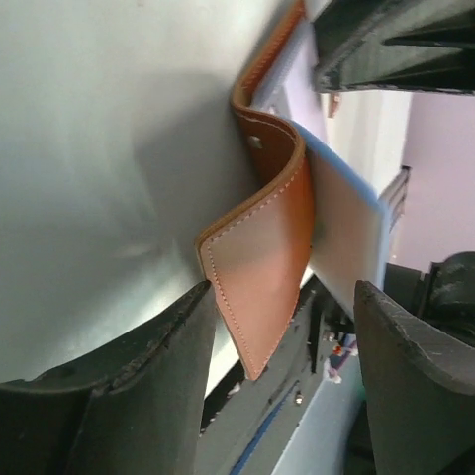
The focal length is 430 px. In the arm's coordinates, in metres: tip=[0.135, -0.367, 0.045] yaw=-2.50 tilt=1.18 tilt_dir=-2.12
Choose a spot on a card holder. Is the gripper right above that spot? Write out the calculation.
Card holder: at (255, 244)
Where the gripper would land: (254, 281)
Offset right in the picture: about 0.000 m
Offset up in the picture: about 0.016 m
Picture right, in the arm's axes = (cos(yaw), sin(yaw)) = (cos(-2.50), sin(-2.50)) = (-0.801, -0.598)
Picture up, in the arm's axes = (-sin(yaw), cos(yaw)) = (0.598, -0.801)
Move = offset right * picture right + offset up * picture up = 0.000 * (-0.801, -0.598) + 0.016 * (0.598, -0.801) = (0.010, -0.013) m
New position = tip + move = (0.135, -0.367) + (0.010, -0.013) = (0.145, -0.380) m
Length of the move = sqrt(0.010^2 + (-0.013)^2) = 0.016 m
Lined up (within 0.02 m)? 0.016 < 0.02, so yes
